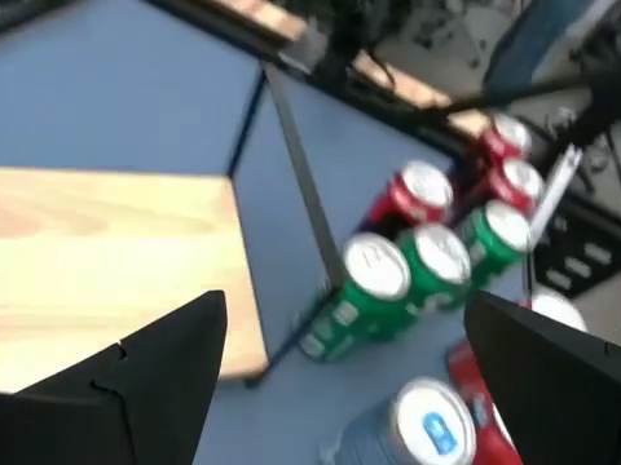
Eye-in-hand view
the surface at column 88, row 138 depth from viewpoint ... 467 mm
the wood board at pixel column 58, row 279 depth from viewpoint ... 311 mm
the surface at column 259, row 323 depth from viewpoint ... 350 mm
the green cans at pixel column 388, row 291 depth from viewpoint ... 315 mm
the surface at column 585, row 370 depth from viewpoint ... 67 mm
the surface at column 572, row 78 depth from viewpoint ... 600 mm
